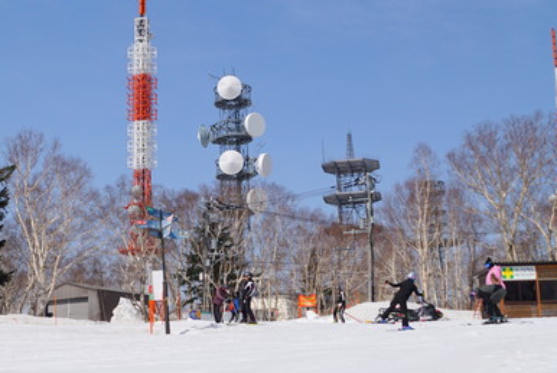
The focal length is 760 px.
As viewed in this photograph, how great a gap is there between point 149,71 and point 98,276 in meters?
18.6

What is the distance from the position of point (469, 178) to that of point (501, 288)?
2653 centimetres

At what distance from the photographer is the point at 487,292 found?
63.6ft

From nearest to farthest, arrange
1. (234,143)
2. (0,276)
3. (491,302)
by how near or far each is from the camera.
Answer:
(491,302)
(0,276)
(234,143)

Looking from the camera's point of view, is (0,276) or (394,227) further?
(394,227)

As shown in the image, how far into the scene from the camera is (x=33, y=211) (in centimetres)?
4161

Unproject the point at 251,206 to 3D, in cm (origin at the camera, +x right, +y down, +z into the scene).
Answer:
(-192, 139, 5403)

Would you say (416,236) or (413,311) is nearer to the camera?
(413,311)

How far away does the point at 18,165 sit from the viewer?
42.0 meters

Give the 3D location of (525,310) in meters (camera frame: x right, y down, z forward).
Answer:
(9.25, 4.65, 29.12)

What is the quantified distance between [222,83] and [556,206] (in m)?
34.9

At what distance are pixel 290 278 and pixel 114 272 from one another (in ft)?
45.4

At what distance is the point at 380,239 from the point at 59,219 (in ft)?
86.9

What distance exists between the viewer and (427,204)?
48.4m

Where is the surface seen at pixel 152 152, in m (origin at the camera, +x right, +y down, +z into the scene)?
(-9.03, -2.43, 53.95)

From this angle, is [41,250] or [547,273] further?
[41,250]

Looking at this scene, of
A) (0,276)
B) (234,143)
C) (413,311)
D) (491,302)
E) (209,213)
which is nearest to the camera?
(491,302)

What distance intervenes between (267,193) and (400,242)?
10723mm

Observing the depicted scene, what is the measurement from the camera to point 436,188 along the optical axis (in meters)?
49.1

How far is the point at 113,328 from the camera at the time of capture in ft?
77.4

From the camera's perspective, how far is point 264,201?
55427 millimetres

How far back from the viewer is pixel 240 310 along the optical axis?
2744 centimetres

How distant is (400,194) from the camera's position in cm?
5311
